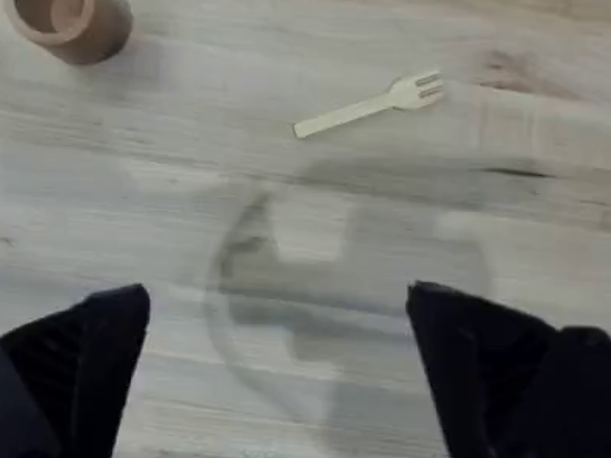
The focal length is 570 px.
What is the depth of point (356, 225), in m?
0.427
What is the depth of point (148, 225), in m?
0.429
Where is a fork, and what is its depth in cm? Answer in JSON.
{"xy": [370, 103], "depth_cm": 41.3}
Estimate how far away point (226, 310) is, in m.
0.436
